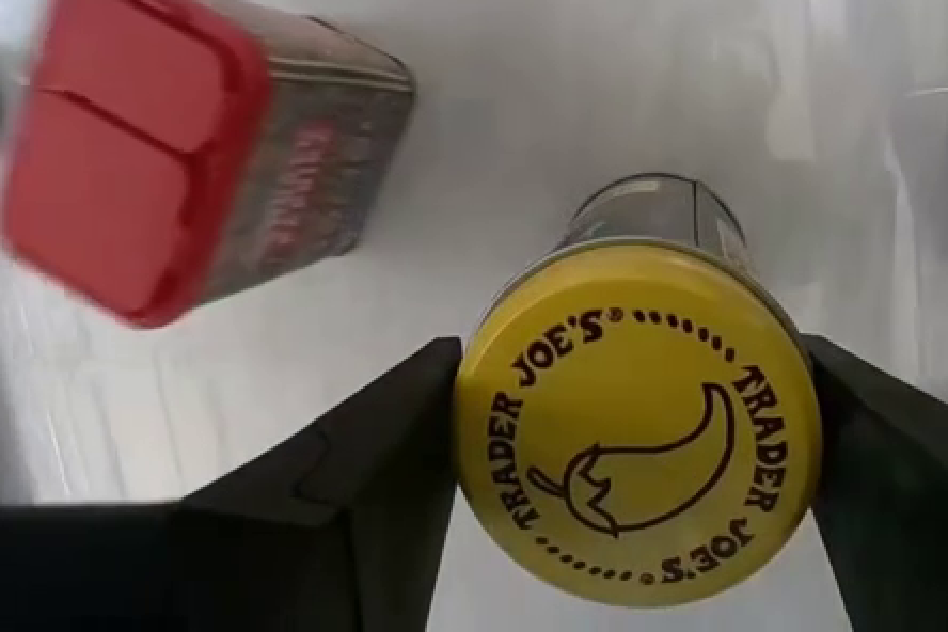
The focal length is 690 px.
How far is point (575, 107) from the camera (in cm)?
19.6
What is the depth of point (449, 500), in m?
0.092
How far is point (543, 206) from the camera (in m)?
0.204
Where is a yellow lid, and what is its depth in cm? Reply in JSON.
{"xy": [637, 415], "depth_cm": 8.5}
